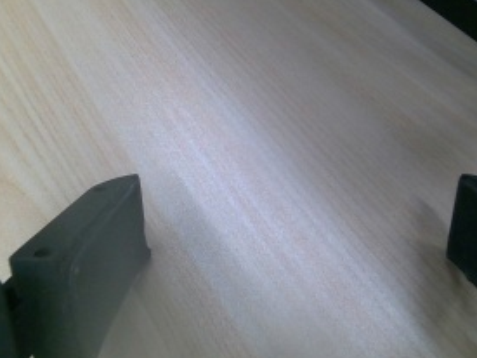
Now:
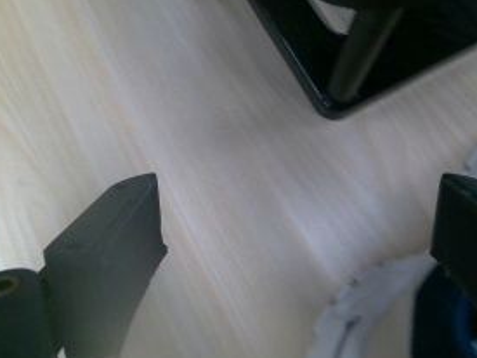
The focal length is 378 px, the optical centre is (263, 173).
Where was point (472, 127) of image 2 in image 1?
out of view
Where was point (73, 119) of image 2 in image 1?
[135, 153]
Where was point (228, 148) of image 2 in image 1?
[432, 176]
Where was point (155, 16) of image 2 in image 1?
[252, 0]
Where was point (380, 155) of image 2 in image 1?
out of view
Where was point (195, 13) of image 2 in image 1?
out of view
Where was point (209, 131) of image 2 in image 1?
[387, 150]
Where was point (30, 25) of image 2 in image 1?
[58, 27]
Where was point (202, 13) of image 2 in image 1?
out of view
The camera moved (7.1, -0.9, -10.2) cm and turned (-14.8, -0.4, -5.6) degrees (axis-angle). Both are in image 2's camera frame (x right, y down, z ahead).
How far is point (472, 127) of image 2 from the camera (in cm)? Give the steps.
In image 1: out of view, so can't triangulate
Depth ~ 21.4 cm
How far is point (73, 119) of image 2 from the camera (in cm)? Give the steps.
In image 1: (135, 153)
Lens distortion: small
With the camera's turn undone = (135, 153) rotated by (14.8, 0.4, 5.6) degrees = (139, 38)
Parallax in y = 38 - 119 = -81 px
Pixels from centre = 38 - 173 = -135 px
Depth = (focal length * move down - pixels from centre * move ahead) / parallax = (378 * (-0.9) - (-135) * (-10.2)) / (-81) = (-340.2 - 1377) / (-81) = -1717.2 / (-81) = 21.2 cm
